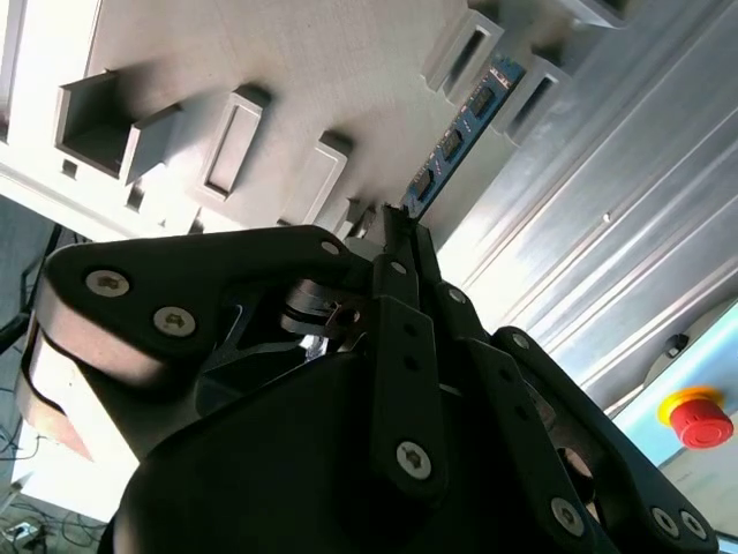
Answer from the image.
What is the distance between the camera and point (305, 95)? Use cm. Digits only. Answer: 22.6
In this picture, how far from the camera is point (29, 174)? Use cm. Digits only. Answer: 27.1
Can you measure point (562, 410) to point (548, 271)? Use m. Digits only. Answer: 0.184
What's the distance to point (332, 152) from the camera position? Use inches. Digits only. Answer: 9.0
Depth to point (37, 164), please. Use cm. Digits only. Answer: 26.7
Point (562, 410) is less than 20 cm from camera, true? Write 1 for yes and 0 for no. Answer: 1
